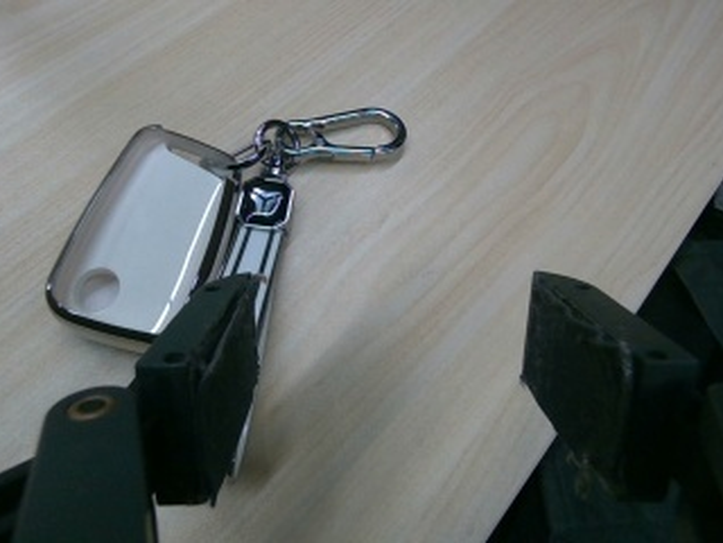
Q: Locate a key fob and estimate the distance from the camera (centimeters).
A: <147, 231>, 14 centimetres
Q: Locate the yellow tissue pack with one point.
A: The camera can't see the yellow tissue pack from here.
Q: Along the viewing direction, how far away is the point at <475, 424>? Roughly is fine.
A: 14 centimetres
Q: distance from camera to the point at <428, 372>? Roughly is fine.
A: 14 centimetres
